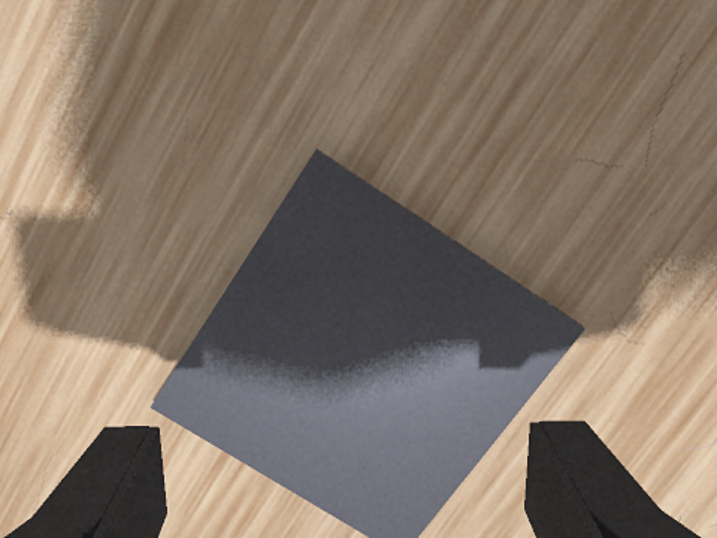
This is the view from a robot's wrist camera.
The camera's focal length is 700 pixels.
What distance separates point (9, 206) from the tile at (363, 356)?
9.2 centimetres
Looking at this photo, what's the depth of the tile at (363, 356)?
It's roughly 17.1 centimetres from the lens.
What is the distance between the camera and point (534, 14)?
Around 15.5 centimetres.
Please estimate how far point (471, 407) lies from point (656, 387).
The distance is about 4.7 centimetres.
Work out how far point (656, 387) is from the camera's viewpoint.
Somewhere near 17.7 centimetres.
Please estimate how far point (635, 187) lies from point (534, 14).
Around 4.6 centimetres, point to point.
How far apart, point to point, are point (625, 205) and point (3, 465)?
Roughly 17.0 centimetres in a straight line.
